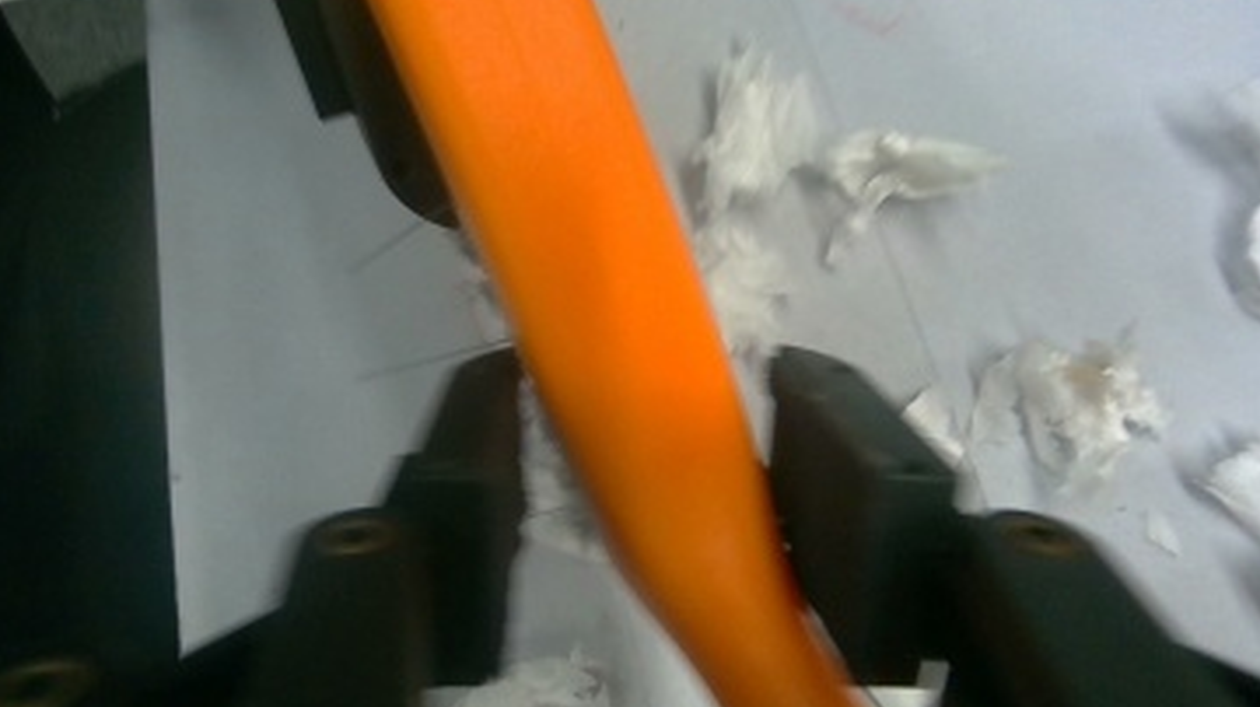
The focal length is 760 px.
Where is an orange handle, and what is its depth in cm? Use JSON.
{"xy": [484, 12], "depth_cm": 7.9}
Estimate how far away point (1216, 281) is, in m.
0.197
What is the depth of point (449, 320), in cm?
20.5
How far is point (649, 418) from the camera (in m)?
0.085
